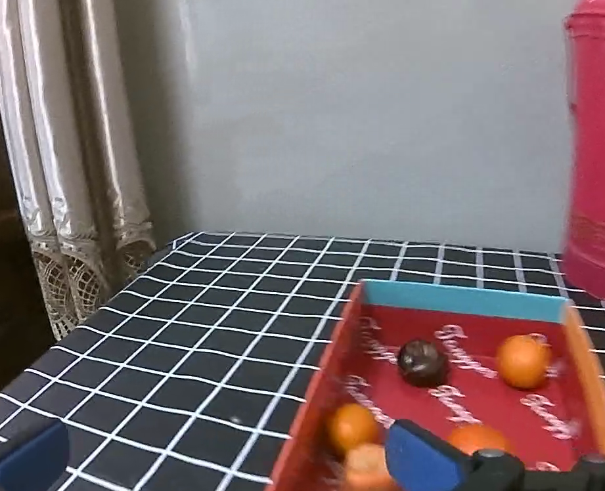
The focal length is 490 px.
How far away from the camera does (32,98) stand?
541 millimetres

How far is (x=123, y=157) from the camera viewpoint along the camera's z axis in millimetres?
633

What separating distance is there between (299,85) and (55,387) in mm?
460

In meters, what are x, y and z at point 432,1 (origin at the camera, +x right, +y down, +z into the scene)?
(0.164, -0.296, 0.525)

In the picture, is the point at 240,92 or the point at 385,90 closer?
the point at 385,90

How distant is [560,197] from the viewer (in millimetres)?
547

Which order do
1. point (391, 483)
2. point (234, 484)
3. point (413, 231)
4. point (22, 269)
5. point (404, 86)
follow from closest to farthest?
point (391, 483) < point (234, 484) < point (404, 86) < point (413, 231) < point (22, 269)

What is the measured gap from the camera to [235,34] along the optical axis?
2.005 ft

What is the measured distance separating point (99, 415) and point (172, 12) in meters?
0.553

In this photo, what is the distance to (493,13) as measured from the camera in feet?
1.662

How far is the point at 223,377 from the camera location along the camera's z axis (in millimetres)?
359

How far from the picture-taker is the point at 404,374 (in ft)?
1.096

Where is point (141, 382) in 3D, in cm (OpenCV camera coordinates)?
(-12.4, 10.6, 35.5)

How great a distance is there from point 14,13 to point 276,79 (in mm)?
368

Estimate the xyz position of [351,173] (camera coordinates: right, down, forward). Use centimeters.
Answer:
(6.4, -9.3, 62.8)

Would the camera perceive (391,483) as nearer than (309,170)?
Yes

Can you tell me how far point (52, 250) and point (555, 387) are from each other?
618 mm

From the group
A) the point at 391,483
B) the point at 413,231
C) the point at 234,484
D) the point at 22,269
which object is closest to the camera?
the point at 391,483

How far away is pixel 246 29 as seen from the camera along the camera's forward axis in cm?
60.4

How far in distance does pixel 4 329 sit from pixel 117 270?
22.5cm

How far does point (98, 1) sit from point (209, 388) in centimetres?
52.4

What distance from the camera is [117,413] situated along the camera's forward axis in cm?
31.9

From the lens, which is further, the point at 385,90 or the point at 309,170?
the point at 309,170
